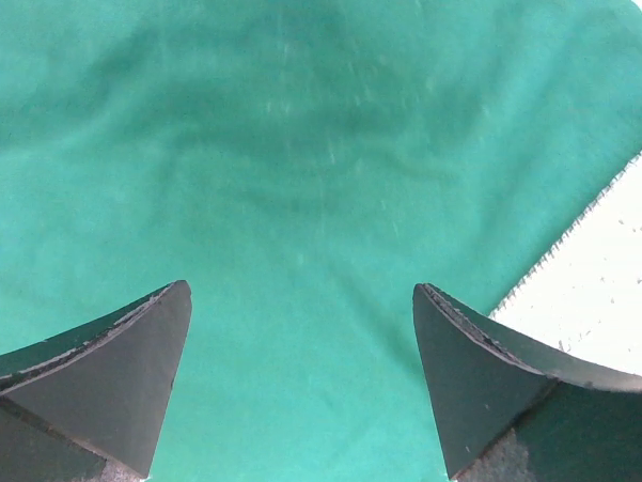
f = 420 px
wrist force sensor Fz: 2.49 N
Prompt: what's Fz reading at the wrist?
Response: 2.49 N

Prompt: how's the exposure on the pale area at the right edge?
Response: very bright, close to blown out

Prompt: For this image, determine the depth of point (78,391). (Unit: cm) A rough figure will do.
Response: Around 8 cm.

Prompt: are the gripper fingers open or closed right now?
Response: The gripper fingers are open, with a wide gap between them.

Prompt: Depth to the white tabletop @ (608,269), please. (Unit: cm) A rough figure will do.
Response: It's 28 cm away.

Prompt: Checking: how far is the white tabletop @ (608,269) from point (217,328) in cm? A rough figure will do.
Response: They're about 26 cm apart.

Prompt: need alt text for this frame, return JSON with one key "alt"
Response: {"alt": "Wrist camera view of two dark gripper fingers over a green cloth, with a white surface showing at the right"}

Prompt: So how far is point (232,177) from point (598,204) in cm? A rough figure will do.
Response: They're about 21 cm apart.

